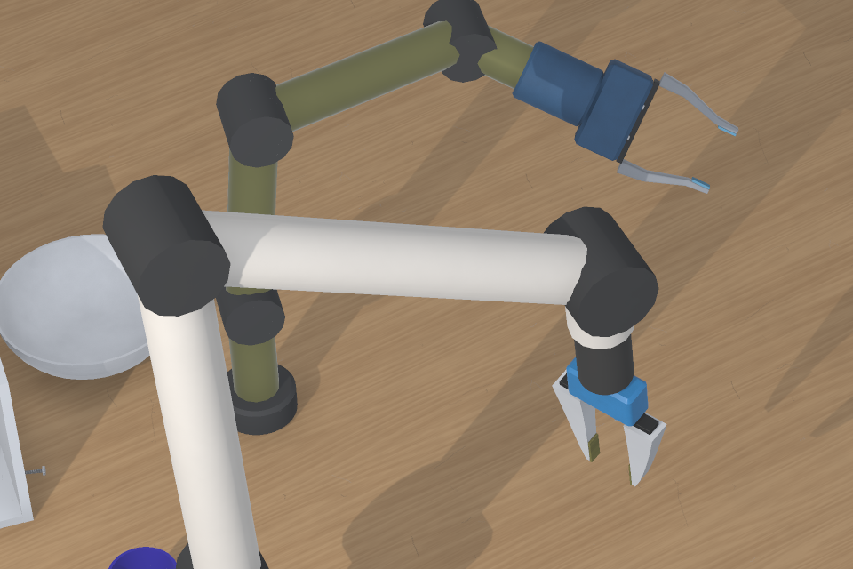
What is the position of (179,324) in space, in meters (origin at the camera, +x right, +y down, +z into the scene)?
(-0.192, 0.031, 2.207)

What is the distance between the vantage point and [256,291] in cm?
275.9

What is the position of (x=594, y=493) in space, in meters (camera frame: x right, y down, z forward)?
(0.167, 0.208, 2.809)

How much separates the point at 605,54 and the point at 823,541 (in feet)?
2.54

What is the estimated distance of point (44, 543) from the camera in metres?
2.78

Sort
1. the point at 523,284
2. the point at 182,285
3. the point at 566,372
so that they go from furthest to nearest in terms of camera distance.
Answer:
the point at 566,372
the point at 523,284
the point at 182,285

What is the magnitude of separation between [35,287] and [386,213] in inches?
15.62

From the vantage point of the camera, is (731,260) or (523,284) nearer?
(523,284)

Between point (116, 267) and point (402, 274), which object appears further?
point (116, 267)

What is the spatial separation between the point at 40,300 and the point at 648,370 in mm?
646

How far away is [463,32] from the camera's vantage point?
278.3 centimetres

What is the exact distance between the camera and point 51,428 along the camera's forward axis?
289.4cm

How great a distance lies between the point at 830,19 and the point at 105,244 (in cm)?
92.2

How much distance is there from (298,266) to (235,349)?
62.2 cm

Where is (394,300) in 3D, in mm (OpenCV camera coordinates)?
(-35, 18, 3015)

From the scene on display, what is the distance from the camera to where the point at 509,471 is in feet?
9.30

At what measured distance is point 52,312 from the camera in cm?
300.3

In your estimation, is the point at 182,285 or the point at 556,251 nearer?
the point at 182,285

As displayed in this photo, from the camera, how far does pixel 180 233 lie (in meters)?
2.14

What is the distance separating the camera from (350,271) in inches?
87.92

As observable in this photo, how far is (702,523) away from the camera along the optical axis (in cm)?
277.8

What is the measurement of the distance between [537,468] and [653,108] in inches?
22.43

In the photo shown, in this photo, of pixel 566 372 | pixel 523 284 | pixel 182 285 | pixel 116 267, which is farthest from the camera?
pixel 116 267
